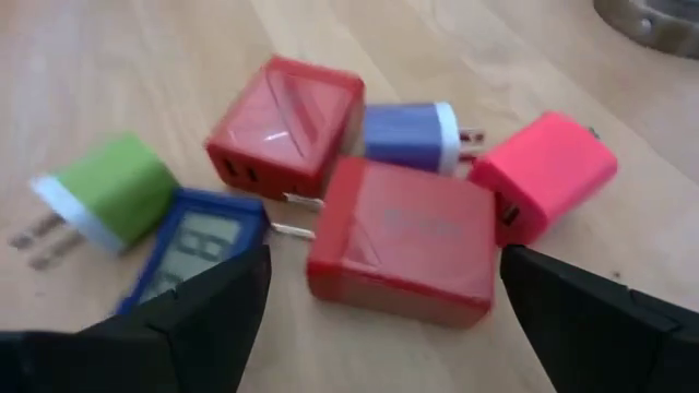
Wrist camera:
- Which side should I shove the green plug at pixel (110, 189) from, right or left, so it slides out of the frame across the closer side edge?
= right
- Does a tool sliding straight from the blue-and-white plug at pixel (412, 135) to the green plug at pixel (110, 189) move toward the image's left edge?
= yes
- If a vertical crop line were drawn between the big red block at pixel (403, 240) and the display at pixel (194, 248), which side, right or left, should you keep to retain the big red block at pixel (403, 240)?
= right
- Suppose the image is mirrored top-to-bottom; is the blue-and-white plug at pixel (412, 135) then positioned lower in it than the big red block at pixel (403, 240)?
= yes
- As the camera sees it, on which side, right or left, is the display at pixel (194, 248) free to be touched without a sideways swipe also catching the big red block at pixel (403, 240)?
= left
